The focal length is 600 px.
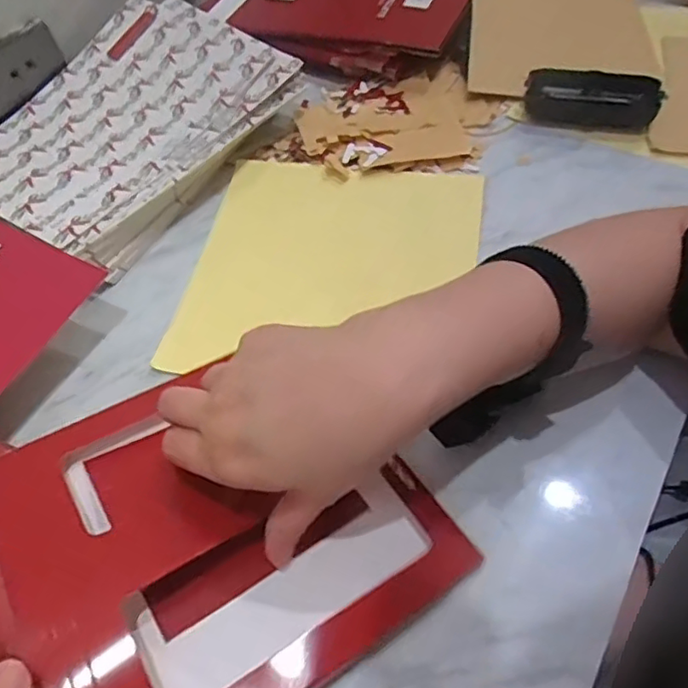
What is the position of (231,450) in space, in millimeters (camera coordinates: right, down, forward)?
(-51, 48, 271)

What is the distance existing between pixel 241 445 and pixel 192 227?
0.287 m

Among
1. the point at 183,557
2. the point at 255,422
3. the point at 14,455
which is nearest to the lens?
the point at 255,422

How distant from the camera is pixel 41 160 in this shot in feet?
1.639

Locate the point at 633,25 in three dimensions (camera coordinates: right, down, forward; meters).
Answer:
(0.325, -0.359, 0.678)

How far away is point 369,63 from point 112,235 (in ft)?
0.996

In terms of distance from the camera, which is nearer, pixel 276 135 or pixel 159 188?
pixel 159 188

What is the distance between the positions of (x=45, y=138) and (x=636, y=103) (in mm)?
512

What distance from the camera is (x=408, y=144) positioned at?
1.712 feet

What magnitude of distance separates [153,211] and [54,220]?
72 millimetres

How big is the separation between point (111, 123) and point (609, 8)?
21.40 inches

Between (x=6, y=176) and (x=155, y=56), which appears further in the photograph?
(x=155, y=56)

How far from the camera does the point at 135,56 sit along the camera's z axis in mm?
550

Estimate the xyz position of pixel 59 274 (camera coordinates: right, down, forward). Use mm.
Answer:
(-193, -47, 408)

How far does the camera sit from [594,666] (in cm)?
28.8

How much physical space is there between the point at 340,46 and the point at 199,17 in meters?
0.135

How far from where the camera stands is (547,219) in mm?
482

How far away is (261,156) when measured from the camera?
543 mm

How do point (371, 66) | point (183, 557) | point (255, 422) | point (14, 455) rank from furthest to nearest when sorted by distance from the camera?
point (371, 66) → point (14, 455) → point (183, 557) → point (255, 422)

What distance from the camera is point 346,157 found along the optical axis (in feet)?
1.702

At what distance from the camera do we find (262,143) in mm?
552

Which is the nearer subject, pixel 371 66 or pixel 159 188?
pixel 159 188

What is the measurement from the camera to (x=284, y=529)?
305mm
